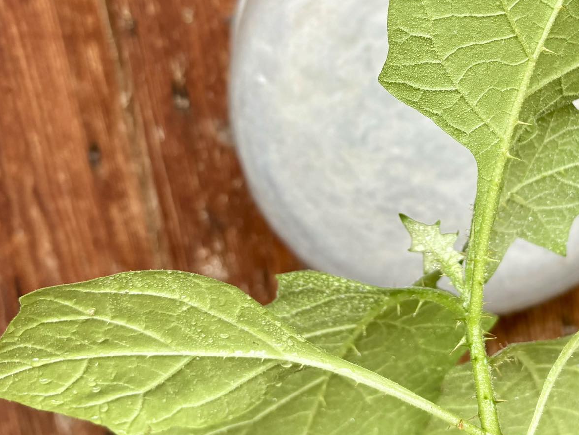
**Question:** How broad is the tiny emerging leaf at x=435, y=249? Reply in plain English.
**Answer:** About 0.4 in across.

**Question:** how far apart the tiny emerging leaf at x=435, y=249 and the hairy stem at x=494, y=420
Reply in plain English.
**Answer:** 1.7 in or so.

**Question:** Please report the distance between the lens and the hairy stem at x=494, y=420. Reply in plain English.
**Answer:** It's about 12.4 in away.

